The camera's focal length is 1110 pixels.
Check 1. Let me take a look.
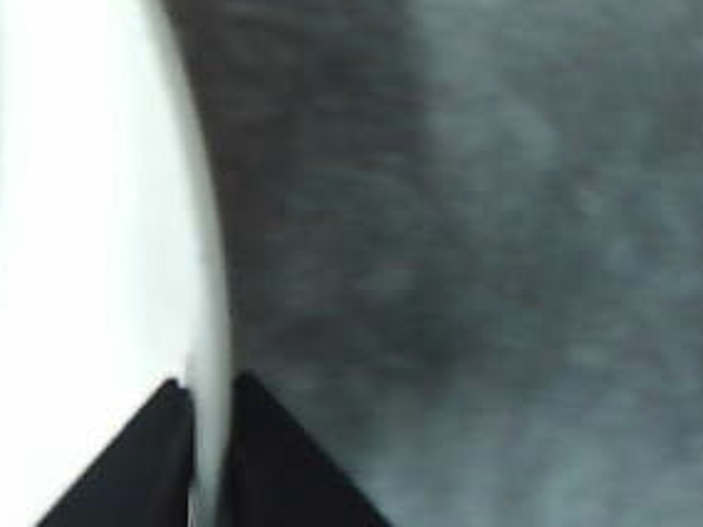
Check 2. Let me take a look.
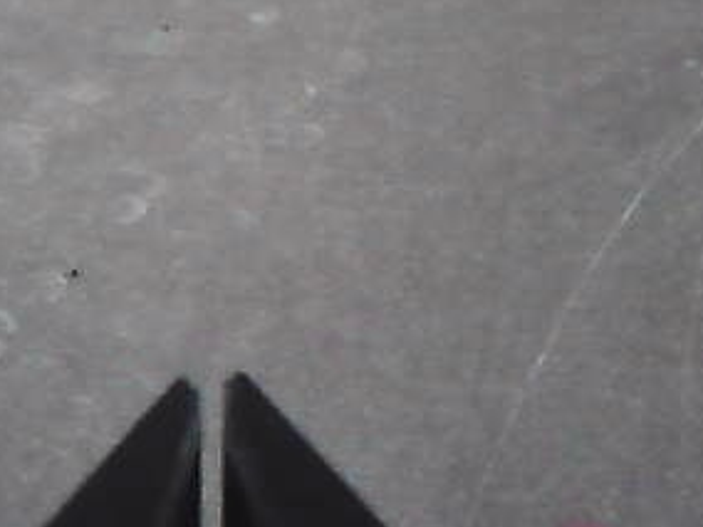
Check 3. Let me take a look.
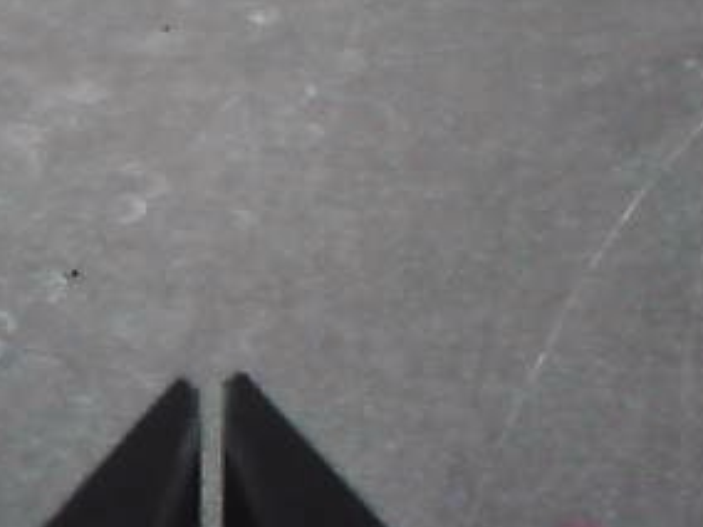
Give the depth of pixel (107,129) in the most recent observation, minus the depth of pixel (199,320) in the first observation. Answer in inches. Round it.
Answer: 10
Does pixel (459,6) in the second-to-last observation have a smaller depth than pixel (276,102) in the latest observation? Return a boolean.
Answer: False
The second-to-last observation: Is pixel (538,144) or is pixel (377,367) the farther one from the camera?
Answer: pixel (538,144)
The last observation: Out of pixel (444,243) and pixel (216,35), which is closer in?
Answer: pixel (444,243)
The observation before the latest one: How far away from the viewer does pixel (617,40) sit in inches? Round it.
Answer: 17
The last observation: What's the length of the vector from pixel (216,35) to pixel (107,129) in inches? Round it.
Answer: 3
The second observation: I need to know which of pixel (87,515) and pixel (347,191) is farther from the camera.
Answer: pixel (347,191)
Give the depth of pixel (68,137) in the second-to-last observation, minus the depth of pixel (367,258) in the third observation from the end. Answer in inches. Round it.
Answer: 10
